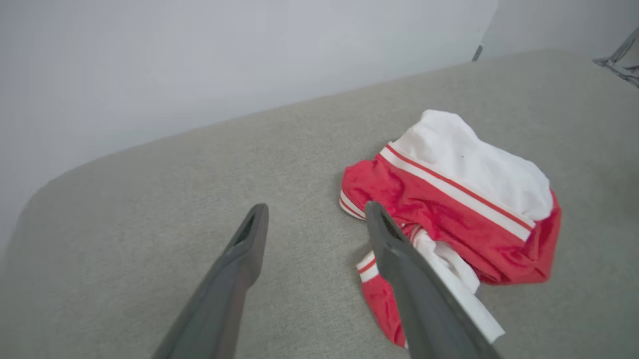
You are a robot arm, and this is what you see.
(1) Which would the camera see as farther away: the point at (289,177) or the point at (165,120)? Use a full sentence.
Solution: Of the point at (289,177) and the point at (165,120), the one farther from the camera is the point at (165,120).
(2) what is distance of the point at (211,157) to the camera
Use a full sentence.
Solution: The point at (211,157) has a depth from the camera of 34.0 centimeters.
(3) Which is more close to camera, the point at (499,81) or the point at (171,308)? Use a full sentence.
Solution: Between the point at (499,81) and the point at (171,308), the lens is nearest to the point at (171,308).
